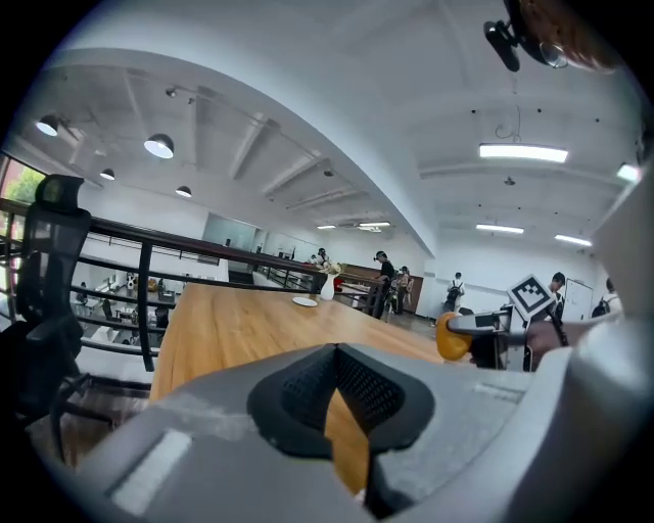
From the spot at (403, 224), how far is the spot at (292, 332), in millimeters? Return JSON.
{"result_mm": 2963}

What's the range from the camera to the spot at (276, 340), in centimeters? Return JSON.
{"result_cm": 44.3}

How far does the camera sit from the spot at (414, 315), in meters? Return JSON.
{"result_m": 4.925}

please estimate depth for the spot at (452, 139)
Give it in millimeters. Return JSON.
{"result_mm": 1834}

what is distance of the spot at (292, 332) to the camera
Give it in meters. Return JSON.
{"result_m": 0.528}

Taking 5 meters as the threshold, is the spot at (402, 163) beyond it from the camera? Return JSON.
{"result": false}

